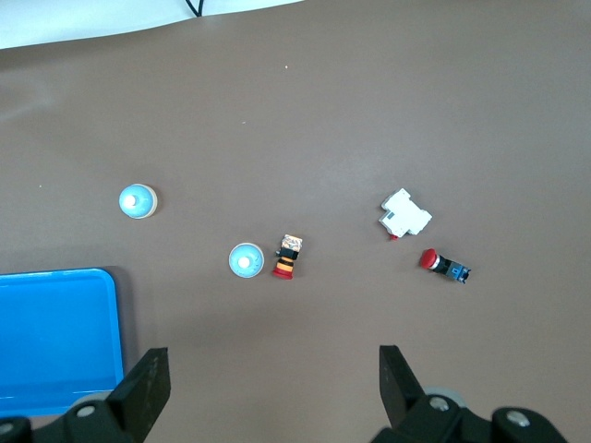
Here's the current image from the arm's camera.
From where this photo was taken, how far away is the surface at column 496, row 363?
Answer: About 65.7cm from the camera.
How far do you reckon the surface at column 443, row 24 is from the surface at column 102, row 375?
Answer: ~91.1cm
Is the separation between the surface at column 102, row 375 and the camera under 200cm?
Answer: yes
